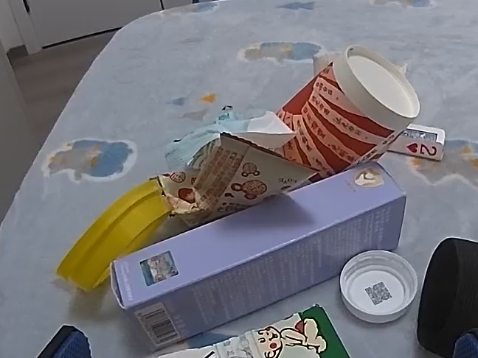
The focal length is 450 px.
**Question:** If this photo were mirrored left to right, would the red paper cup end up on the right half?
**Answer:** No.

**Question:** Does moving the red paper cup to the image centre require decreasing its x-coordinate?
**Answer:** Yes.

